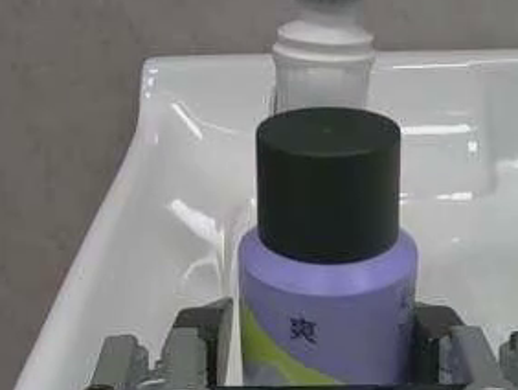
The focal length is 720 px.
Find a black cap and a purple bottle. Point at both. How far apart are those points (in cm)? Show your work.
Black cap: at (326, 160), depth ≈ 16.1 cm
Purple bottle: at (326, 262), depth ≈ 16.7 cm
Gap in the image plane ≈ 2.3 cm
Depth gap = 16.7 − 16.1 = 0.6 cm
Distance = √(gap in the image plane² + depth gap²) = √(2.3² + 0.6²) = 2.4 cm
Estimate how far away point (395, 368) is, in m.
0.180
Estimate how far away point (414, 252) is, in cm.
18.0
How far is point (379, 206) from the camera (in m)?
0.168
